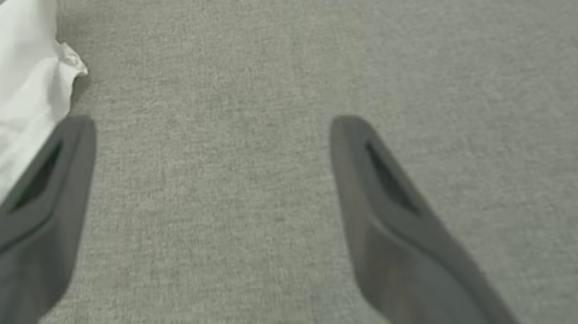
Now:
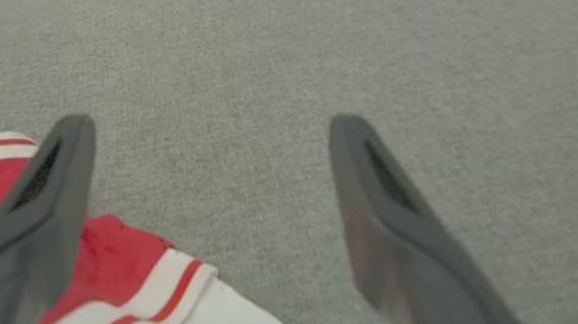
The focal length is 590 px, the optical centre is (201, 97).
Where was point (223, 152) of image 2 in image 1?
[291, 118]
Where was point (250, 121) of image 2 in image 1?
[315, 91]
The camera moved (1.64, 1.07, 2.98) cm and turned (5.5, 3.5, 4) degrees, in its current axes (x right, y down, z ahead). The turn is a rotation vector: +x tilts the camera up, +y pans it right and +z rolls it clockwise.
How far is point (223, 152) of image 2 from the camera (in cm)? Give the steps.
Match in image 1: (291, 118)
Lens distortion: small
With the camera's turn undone = (291, 118) rotated by (-5.5, -3.5, -4) degrees = (258, 170)
Shift in x = 258 - 223 = 35 px
Pixels from centre = 258 - 201 = 57 px
Depth = (focal length · move right - pixels from centre · move ahead) / shift = (590 · 1.64 - 57 · 2.98) / 35 = (967.6 - 169.86) / 35 = 797.74 / 35 = 22.8 cm
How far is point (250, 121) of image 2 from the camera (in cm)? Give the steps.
Match in image 1: (315, 91)
Lens distortion: small
With the camera's turn undone = (315, 91) rotated by (-5.5, -3.5, -4) degrees = (280, 141)
Shift in x = 280 - 250 = 30 px
Pixels from centre = 280 - 201 = 79 px
Depth = (focal length · move right - pixels from centre · move ahead) / shift = (590 · 1.64 - 79 · 2.98) / 30 = (967.6 - 235.42) / 30 = 732.18 / 30 = 24.4 cm
